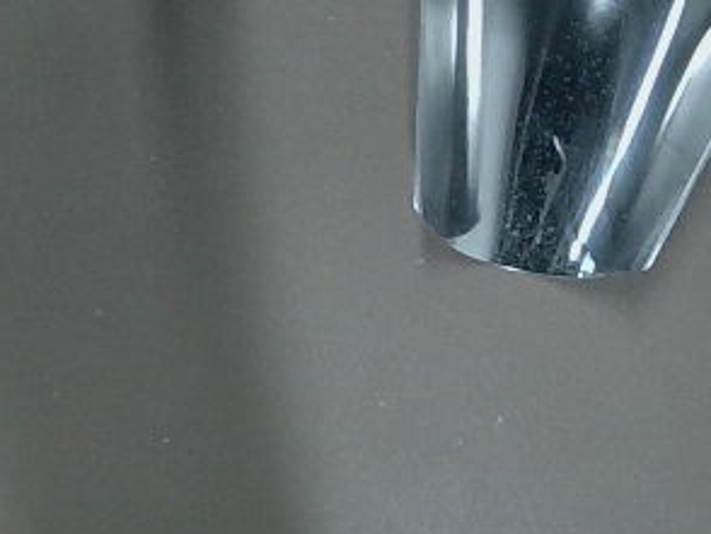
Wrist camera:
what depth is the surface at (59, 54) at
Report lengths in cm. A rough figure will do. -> Its depth is about 33cm.
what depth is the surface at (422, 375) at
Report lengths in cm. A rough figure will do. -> Its depth is about 34cm.
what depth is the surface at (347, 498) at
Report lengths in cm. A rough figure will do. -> Its depth is about 35cm.
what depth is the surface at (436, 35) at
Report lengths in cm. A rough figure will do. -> Its depth is about 31cm.
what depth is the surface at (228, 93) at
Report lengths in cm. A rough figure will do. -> Its depth is about 33cm.
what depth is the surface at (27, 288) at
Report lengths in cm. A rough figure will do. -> Its depth is about 34cm.
